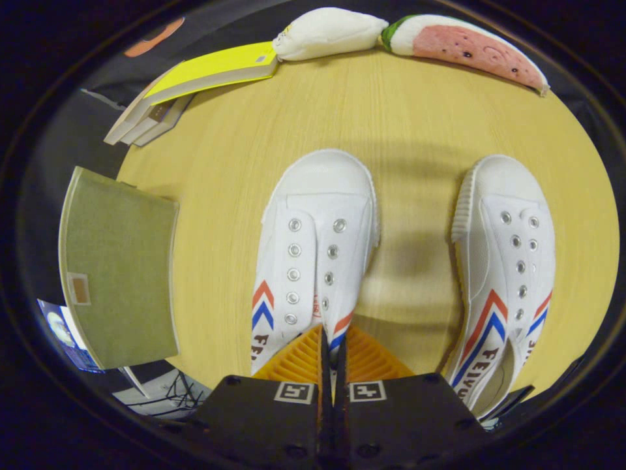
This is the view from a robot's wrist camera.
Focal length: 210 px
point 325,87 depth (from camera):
19 centimetres.
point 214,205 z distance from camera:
21 centimetres.
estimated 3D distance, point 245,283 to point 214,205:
10 centimetres.
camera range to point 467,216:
11 centimetres.
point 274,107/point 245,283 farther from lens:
Point 274,107.
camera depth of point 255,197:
19 centimetres.
